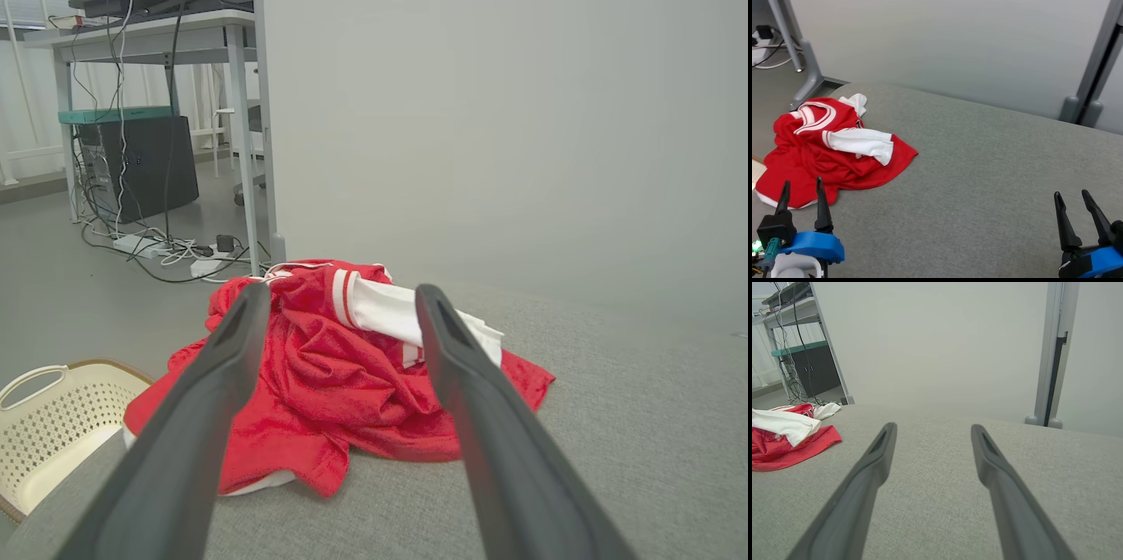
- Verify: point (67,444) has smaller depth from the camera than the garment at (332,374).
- no
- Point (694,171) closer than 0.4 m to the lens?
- no
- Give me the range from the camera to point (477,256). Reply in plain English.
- Point (477,256) sits 0.806 m from the camera.
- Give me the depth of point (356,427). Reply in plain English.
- In camera coordinates, point (356,427) has a depth of 0.248 m.
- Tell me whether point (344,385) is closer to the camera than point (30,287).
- yes
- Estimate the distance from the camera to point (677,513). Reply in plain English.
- As far as I can tell, point (677,513) is 0.225 m from the camera.
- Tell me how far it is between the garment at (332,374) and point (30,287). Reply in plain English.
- Measured in 3D, the distance from the garment at (332,374) to point (30,287) is 1.530 m.
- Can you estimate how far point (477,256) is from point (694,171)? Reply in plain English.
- The straight-line distance between point (694,171) and point (477,256) is 0.370 m.
